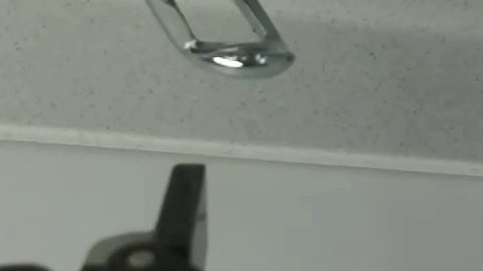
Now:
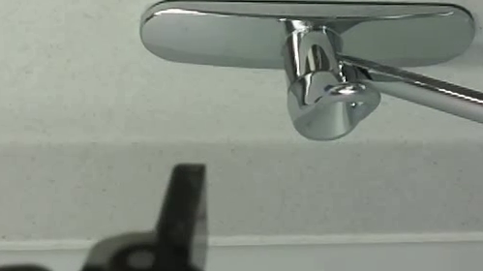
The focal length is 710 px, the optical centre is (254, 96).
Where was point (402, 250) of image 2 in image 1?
[303, 174]
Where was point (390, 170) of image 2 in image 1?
[304, 58]
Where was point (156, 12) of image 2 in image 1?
out of view
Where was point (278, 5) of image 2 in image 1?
out of view
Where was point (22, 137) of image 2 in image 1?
out of view
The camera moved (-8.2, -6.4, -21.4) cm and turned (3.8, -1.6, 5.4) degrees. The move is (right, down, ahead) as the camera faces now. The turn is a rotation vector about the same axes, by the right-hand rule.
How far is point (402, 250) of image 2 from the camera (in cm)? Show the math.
In image 1: (303, 174)
Lens distortion: small
With the camera's turn undone = (303, 174) rotated by (-3.8, 1.6, -5.4) degrees = (333, 216)
Disparity in x = 333 - 402 = -69 px
Pixels from centre = 333 - 254 = 79 px
Depth = (focal length · move right - pixels from centre · move ahead) / disparity = (710 · (-8.2) - 79 · (-21.4)) / (-69) = (-5822 - (-1690.6)) / (-69) = -4131.4 / (-69) = 59.9 cm
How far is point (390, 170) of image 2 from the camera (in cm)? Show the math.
In image 1: (304, 58)
Lens distortion: small
With the camera's turn undone = (304, 58) rotated by (-3.8, 1.6, -5.4) degrees = (322, 100)
Disparity in y = 100 - 170 = -70 px
Pixels from centre = 100 - 96 = 4 px
Depth = (focal length · move down - pixels from centre · move ahead) / disparity = (710 · (-6.4) - 4 · (-21.4)) / (-70) = (-4544 - (-85.6)) / (-70) = -4458.4 / (-70) = 63.7 cm
